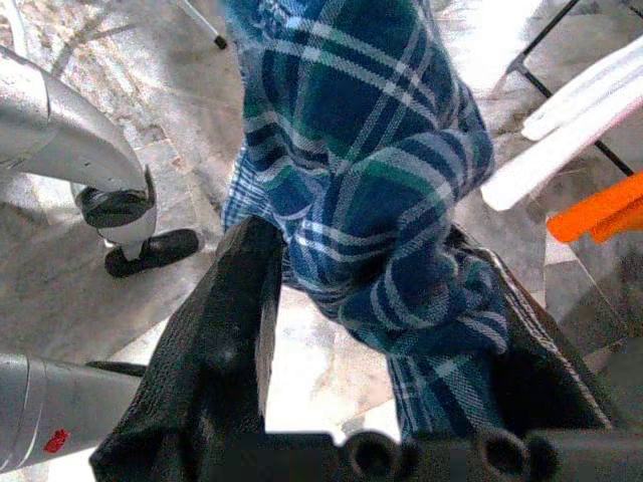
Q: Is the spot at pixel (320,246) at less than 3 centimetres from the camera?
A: No
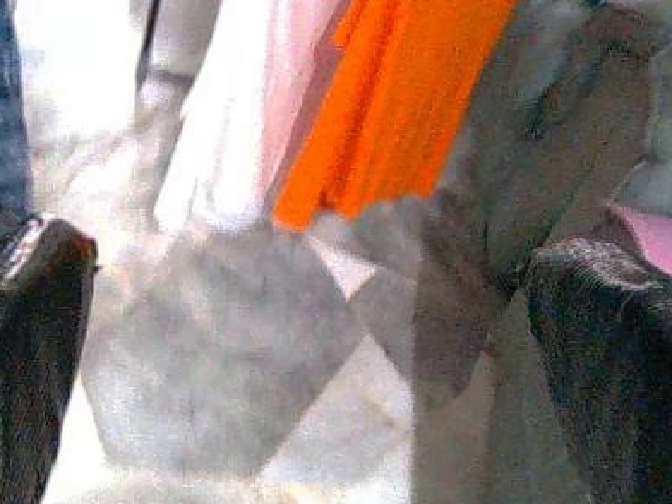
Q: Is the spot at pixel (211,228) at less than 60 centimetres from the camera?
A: No
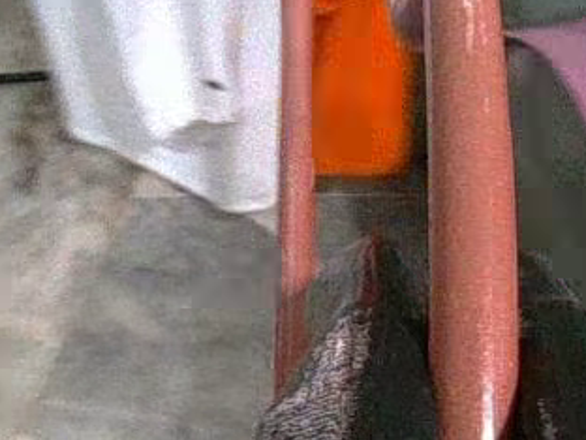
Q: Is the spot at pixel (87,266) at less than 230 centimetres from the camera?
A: Yes
